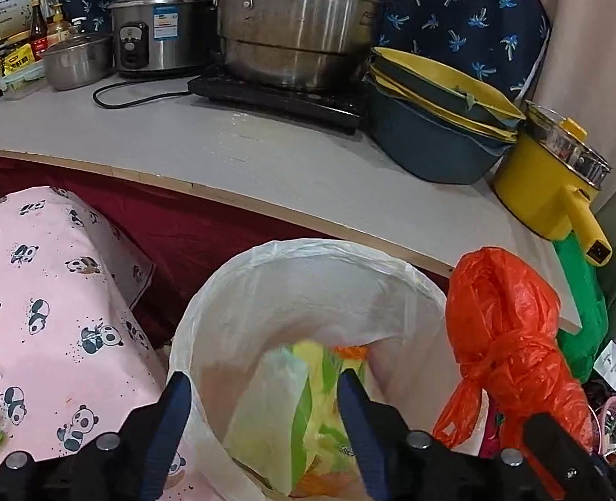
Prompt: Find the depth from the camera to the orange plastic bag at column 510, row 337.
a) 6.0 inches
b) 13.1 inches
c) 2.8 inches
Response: a) 6.0 inches

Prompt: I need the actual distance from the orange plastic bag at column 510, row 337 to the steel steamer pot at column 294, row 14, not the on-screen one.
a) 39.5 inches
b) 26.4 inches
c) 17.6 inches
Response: c) 17.6 inches

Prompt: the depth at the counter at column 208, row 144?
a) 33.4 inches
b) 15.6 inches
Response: b) 15.6 inches

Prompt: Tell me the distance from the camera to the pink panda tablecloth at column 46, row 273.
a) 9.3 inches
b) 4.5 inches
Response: a) 9.3 inches

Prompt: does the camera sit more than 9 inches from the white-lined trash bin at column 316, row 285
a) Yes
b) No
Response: a) Yes

